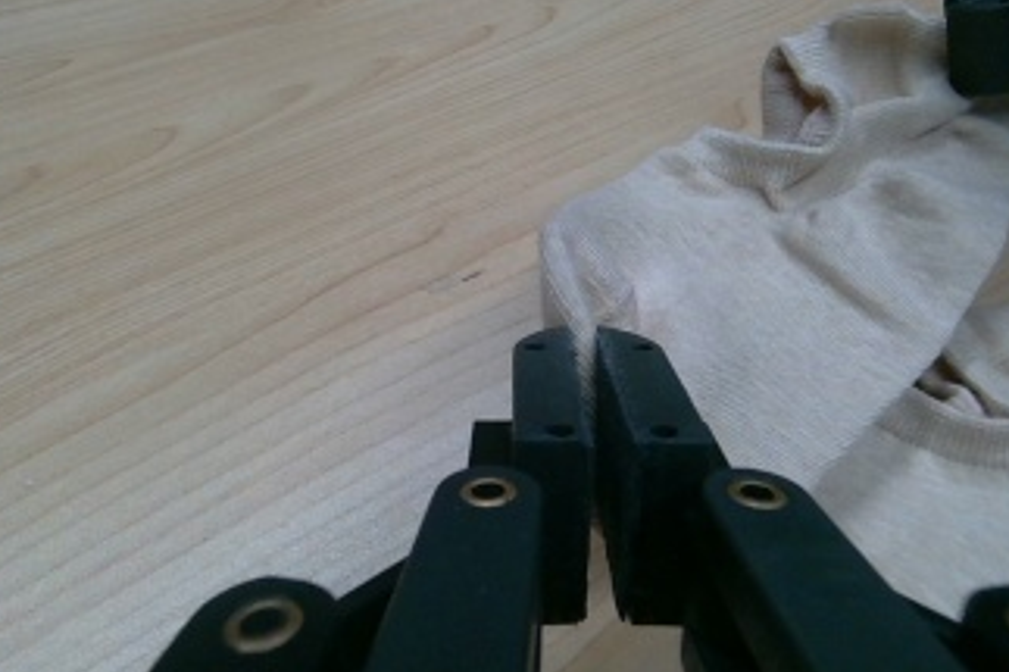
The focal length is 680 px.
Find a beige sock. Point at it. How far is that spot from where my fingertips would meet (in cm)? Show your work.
Where the fingertips would meet: at (573, 392), depth: about 11.4 cm
Beige sock: at (788, 251), depth: about 16.7 cm
Forward = object depth - fingertip depth = 16.7 - 11.4 = 5.3 cm
Right of the fingertips: about 5.8 cm
Down from the fingertips: about -3.1 cm
Distance = sqrt(forward^2 + right^2 + down^2) = sqrt(5.3^2 + 5.8^2 + (-3.1)^2) = 8.4 cm
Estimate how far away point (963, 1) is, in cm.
16.1
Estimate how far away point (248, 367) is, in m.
0.17
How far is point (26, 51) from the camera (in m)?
0.26
